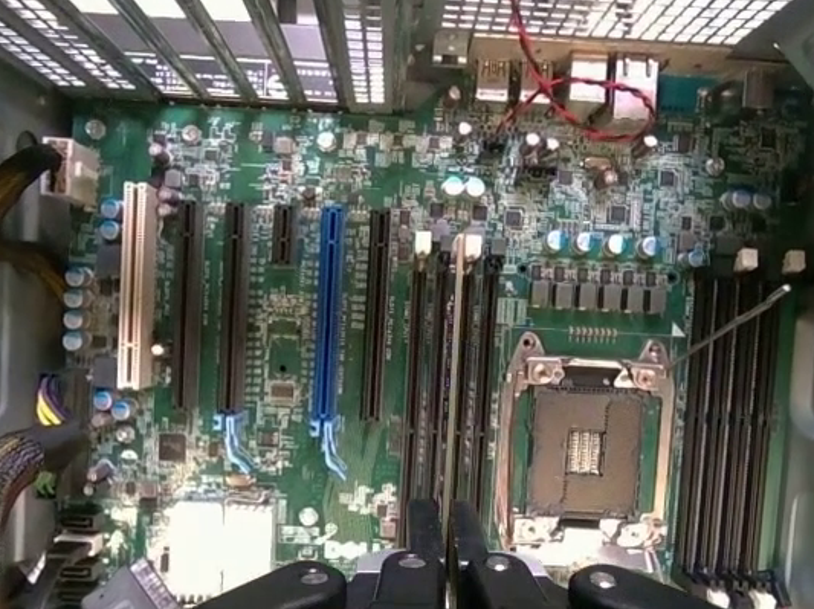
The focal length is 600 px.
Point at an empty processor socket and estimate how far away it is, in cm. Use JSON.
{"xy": [585, 449], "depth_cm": 26.5}
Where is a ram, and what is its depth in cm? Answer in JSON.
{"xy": [452, 370], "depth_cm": 25.7}
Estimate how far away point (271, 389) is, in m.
0.262
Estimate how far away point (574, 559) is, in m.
0.264
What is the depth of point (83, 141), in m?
0.254
